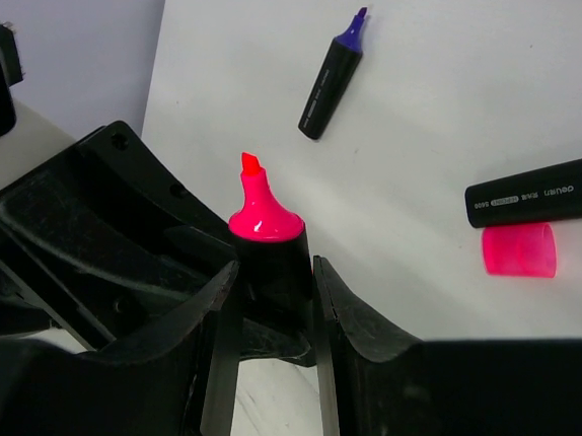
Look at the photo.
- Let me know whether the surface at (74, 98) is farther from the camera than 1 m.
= No.
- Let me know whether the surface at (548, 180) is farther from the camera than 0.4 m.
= No.
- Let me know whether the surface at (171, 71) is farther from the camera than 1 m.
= No.
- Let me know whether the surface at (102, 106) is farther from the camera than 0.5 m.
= Yes.
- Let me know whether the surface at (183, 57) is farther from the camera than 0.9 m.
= No.
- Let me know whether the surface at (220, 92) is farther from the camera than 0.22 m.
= Yes.
